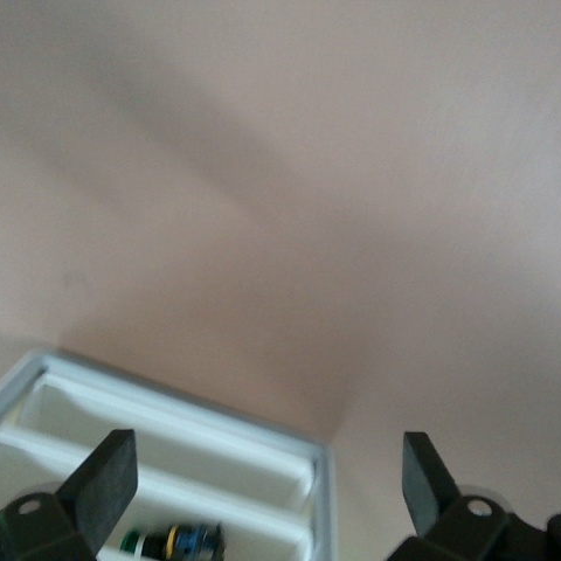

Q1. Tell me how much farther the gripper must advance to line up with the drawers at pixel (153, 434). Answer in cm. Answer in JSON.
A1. {"estimate_cm": 23.8}

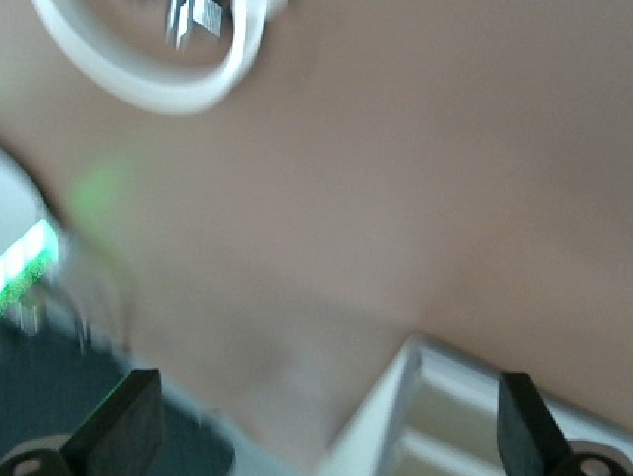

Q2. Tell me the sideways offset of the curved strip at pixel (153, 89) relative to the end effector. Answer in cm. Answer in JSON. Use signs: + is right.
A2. {"right_cm": -13.9}

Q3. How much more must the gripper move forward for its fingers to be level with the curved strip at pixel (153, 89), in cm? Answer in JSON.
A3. {"estimate_cm": 24.5}

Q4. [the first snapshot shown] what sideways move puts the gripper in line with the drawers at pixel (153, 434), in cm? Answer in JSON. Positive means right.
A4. {"right_cm": -12.1}

